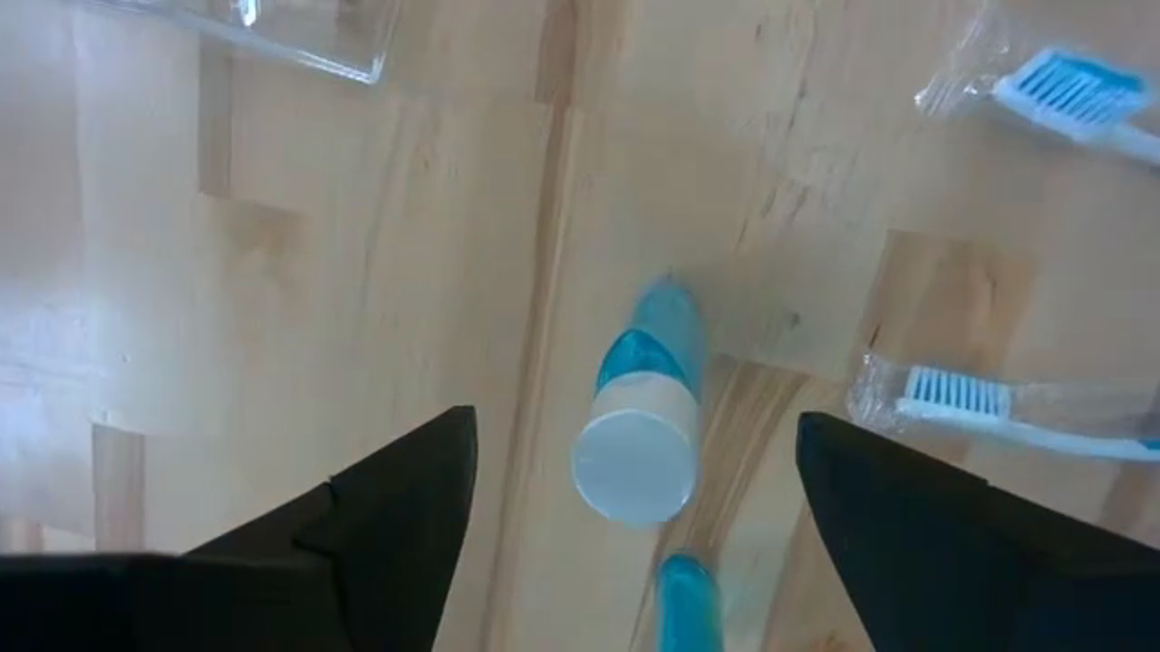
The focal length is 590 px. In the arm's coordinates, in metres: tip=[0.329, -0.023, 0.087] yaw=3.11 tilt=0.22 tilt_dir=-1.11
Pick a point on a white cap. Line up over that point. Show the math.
White cap: pixel (638, 444)
Where the gripper would land: (639, 434)
Offset right in the picture ≈ 0.000 m
Offset up in the picture ≈ 0.000 m
Picture right, in the arm's axes = (cos(yaw), sin(yaw)) = (cos(3.11), sin(3.11)) = (-1.000, 0.032)
Picture up, in the arm's axes = (-sin(yaw), cos(yaw)) = (-0.032, -1.000)
Move = offset right × picture right + offset up × picture up = 0.000 × (-1.000, 0.032) + 0.000 × (-0.032, -1.000) = (0.000, 0.000) m
Goal = tip + move = (0.329, -0.023) + (0.000, 0.000) = (0.329, -0.023) m
Length of the move = √(0.000² + 0.000²) = 0.000 m
Lined up already (within 0.02 m)? 0.000 < 0.02, so yes
